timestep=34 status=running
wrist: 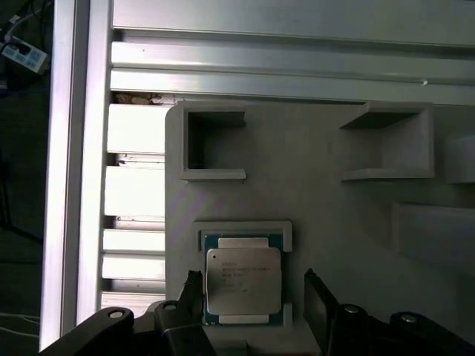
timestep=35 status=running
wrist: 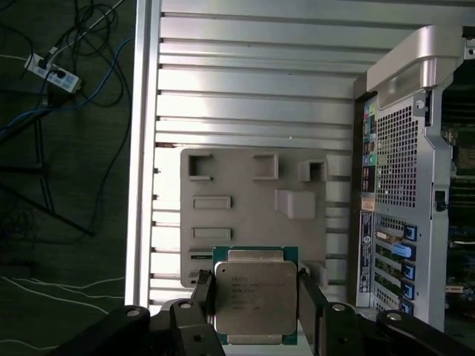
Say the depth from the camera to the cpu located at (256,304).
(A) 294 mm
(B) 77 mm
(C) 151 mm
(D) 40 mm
(C)
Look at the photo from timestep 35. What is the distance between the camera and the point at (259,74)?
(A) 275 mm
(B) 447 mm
(B)
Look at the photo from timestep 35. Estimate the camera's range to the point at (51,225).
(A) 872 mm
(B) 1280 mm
(B)
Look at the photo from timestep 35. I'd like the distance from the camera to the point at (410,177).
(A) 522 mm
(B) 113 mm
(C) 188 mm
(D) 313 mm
(D)
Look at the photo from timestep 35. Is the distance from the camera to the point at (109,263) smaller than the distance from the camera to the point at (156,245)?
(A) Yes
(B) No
(B)
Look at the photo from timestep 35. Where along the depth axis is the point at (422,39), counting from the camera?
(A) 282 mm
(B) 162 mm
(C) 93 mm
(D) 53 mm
(A)
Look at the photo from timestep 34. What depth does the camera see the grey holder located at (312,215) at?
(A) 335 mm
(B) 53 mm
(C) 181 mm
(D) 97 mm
(C)
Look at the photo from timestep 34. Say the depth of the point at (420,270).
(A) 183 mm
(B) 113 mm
(A)
